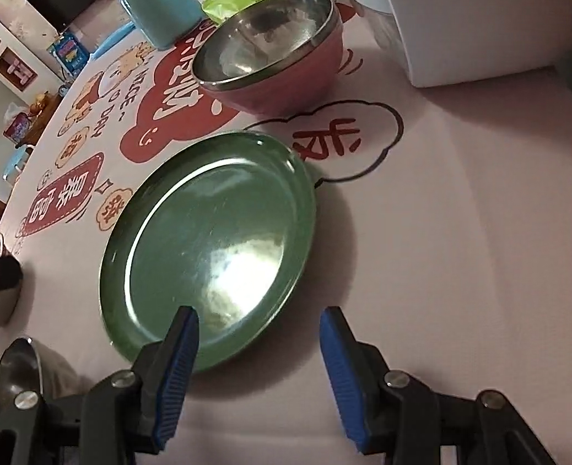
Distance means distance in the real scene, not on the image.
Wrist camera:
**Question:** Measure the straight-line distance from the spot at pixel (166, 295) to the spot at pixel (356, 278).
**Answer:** About 4.9 inches

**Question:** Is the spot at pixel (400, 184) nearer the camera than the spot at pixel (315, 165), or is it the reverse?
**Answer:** The spot at pixel (400, 184)

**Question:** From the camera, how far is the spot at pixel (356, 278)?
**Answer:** About 6.8 inches

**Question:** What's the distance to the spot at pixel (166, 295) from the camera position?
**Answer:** About 8.4 inches

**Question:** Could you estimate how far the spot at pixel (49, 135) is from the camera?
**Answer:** About 23.1 inches

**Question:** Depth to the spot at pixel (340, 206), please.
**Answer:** About 7.8 inches

